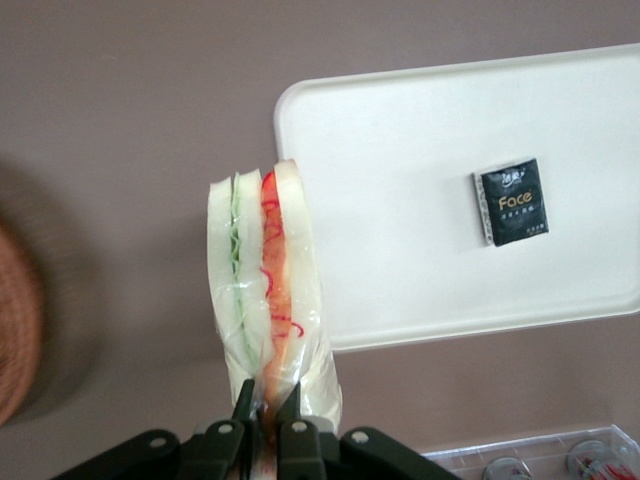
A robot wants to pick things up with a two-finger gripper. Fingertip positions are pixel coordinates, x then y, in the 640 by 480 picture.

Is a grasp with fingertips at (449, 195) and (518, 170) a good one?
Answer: No

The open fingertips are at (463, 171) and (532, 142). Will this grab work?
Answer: No

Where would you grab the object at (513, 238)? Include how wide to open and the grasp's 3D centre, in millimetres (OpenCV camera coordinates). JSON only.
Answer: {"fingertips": [[469, 213], [543, 191]], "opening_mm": 78, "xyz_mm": [184, -43, 387]}

